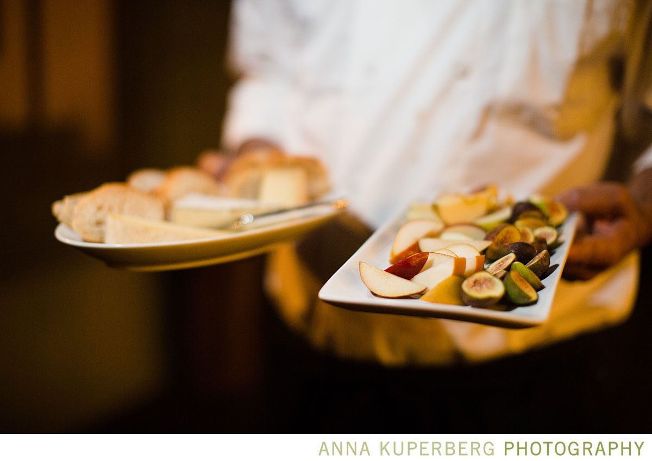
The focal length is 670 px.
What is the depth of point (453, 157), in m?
1.046
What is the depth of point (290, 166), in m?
1.032
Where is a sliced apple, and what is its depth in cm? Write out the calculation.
Position in the image: (387, 282)
Endpoints: (359, 273), (421, 292)
Size in pixels = √((421 − 359)² + (292 − 273)²) = 65 px
True size ≈ 6.2 cm
Distance = focal length × true size ÷ size in pixels = 670 × 6.2 ÷ 65 = 63.9 cm
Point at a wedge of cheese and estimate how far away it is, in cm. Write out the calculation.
Position in the image: (151, 231)
Endpoints: (107, 228), (227, 234)
Size in pixels = √((227 − 107)² + (234 − 228)²) = 120 px
True size ≈ 13.5 cm
Distance = focal length × true size ÷ size in pixels = 670 × 13.5 ÷ 120 = 75.4 cm
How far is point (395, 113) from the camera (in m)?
1.085
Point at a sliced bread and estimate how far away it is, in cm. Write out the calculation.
Position in the image: (112, 204)
Endpoints: (71, 219), (157, 197)
Size in pixels = √((157 − 71)² + (219 − 197)²) = 89 px
True size ≈ 10.7 cm
Distance = focal length × true size ÷ size in pixels = 670 × 10.7 ÷ 89 = 80.6 cm
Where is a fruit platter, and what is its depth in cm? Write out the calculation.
Position in the image: (462, 260)
Endpoints: (321, 289), (570, 242)
Size in pixels = √((570 − 321)² + (289 − 242)²) = 253 px
True size ≈ 25.1 cm
Distance = focal length × true size ÷ size in pixels = 670 × 25.1 ÷ 253 = 66.5 cm
